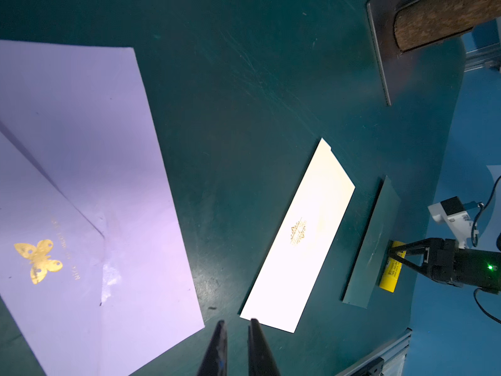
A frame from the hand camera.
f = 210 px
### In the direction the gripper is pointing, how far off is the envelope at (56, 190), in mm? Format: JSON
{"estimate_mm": 56}

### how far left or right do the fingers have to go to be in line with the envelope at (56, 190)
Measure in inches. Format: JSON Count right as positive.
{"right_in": -4.4}

